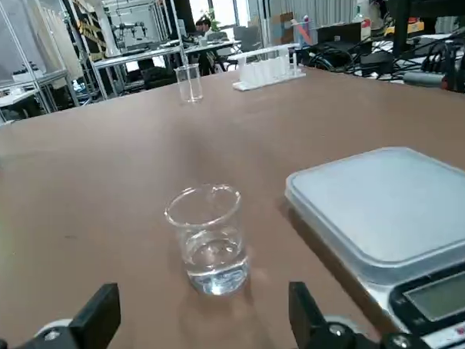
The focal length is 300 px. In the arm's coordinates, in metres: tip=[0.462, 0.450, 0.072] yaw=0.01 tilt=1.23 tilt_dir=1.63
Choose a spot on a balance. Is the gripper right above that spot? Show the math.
Balance: pixel (386, 207)
Spot straight below the gripper: below the image
Error right in the image ≈ 0.137 m
Error up in the image ≈ 0.087 m
Image right, in the arm's axes = (cos(yaw), sin(yaw)) = (cos(0.01), sin(0.01)) = (1.000, 0.010)
Image up, in the arm's axes = (-sin(yaw), cos(yaw)) = (-0.010, 1.000)
Move = error right × image right + error up × image up = 0.137 × (1.000, 0.010) + 0.087 × (-0.010, 1.000) = (0.136, 0.088) m
Target = tip + move = (0.462, 0.450) + (0.136, 0.088) = (0.598, 0.538) m
Distance to move = √(0.136² + 0.088²) = 0.162 m
Lined up (within 0.02 m)? 0.162 ≥ 0.02, so no
